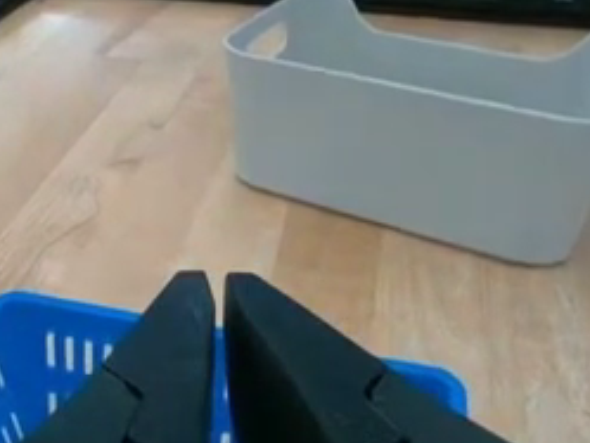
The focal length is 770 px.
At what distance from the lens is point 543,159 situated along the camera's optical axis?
370 millimetres

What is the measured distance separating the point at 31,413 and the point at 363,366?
0.743 feet

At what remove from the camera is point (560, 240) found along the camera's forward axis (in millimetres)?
397

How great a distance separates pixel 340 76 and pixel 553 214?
11.7cm

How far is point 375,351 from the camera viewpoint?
347 mm

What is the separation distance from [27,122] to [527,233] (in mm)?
319

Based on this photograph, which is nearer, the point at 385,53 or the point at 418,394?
the point at 418,394

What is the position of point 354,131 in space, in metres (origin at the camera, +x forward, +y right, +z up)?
(0.404, 0.029, 0.047)

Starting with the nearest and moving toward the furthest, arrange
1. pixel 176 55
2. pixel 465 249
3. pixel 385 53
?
pixel 465 249 < pixel 385 53 < pixel 176 55

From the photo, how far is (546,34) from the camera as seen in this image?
0.695 m

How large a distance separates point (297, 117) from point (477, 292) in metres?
0.123

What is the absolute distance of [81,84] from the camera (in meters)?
0.558

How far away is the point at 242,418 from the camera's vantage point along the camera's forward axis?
0.094 m

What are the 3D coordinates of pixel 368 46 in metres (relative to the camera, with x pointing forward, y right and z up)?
(0.508, 0.046, 0.114)

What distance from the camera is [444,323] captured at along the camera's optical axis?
36.6 centimetres

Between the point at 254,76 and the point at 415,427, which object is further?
the point at 254,76

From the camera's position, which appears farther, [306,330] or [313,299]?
[313,299]

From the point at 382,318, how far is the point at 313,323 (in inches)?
11.01

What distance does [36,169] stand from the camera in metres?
0.450

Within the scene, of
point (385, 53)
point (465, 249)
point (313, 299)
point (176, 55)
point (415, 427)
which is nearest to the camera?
point (415, 427)

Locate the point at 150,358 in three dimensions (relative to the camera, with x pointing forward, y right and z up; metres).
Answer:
(0.077, -0.015, -0.014)

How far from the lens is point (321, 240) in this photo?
41.4 cm
